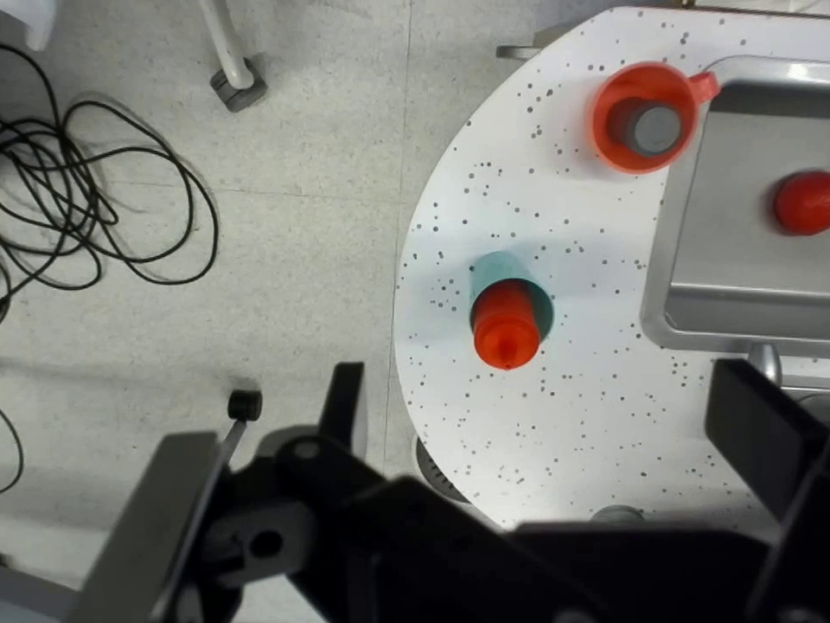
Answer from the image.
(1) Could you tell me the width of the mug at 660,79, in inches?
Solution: I'd say 2.2 inches.
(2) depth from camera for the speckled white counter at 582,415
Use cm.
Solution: 45.6 centimetres from the camera.
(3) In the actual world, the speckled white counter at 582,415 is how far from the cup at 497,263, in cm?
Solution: Estimated: 14.1 centimetres.
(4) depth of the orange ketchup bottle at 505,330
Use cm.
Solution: Approximately 30.9 centimetres.
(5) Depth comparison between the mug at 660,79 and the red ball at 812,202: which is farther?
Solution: The red ball is the farther one.
